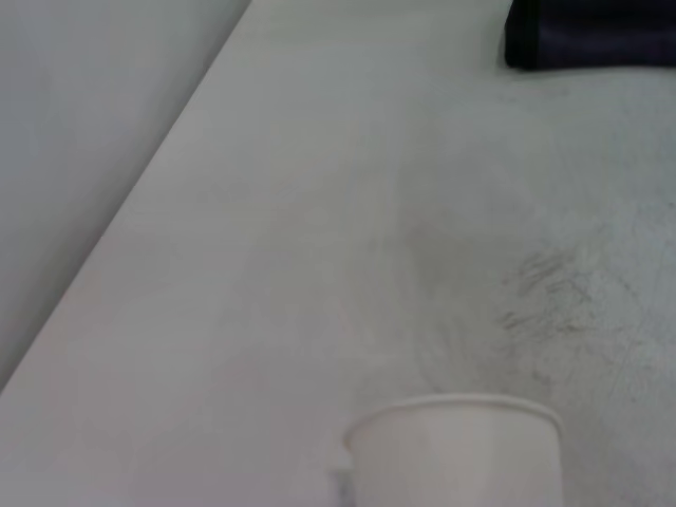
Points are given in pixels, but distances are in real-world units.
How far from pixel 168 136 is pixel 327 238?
0.178 meters

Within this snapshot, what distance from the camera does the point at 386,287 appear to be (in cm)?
33.7

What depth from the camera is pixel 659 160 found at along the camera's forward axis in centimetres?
34.9

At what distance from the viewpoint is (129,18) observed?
1.448 ft

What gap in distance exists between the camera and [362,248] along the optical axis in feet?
1.176

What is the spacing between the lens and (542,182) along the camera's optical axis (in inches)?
14.15

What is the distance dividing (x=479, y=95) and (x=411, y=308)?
169 millimetres

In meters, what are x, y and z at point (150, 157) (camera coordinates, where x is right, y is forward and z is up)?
(-0.133, 0.476, 0.073)

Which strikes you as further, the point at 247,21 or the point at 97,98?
the point at 247,21

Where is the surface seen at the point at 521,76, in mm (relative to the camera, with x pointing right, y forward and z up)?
(122, 417, 116)

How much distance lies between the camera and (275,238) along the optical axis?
381mm

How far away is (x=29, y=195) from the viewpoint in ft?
1.223

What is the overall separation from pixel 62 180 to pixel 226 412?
0.187 m

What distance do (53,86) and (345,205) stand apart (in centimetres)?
18.6

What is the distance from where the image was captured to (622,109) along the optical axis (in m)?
0.378

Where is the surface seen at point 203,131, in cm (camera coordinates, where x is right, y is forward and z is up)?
(-9.3, 47.0, 9.1)

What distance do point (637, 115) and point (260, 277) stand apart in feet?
0.770

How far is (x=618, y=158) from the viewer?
14.04 inches

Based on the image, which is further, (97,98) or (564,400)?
(97,98)

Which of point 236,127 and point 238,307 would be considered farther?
point 236,127

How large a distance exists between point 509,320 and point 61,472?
229mm

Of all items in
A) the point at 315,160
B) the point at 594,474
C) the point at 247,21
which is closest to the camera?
the point at 594,474

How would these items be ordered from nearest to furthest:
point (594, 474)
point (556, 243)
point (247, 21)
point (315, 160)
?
point (594, 474)
point (556, 243)
point (315, 160)
point (247, 21)
